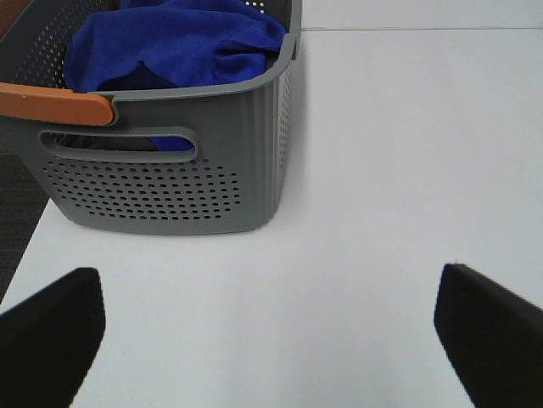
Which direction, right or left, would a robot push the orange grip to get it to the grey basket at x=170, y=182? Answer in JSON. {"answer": "right"}
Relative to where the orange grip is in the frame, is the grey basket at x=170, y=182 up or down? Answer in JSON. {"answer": "down"}
